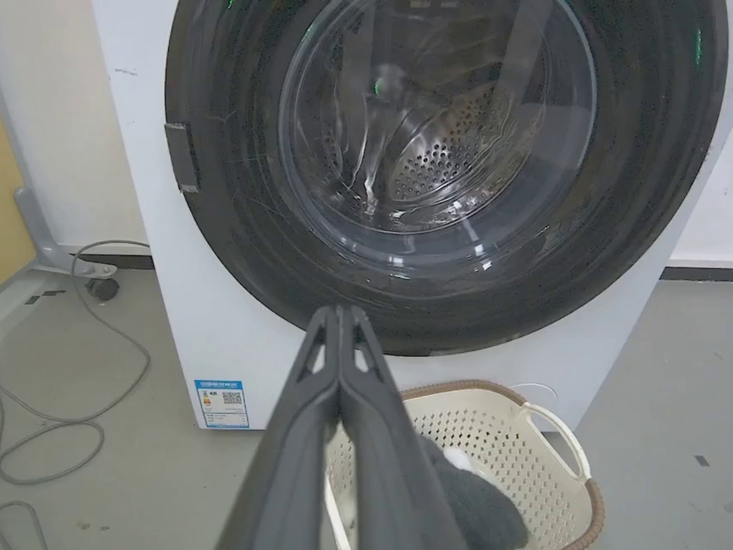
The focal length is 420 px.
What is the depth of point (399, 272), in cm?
49.6
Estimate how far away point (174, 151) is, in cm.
37.8
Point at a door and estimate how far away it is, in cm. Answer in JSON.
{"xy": [233, 254], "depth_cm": 44.4}
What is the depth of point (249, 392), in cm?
61.2
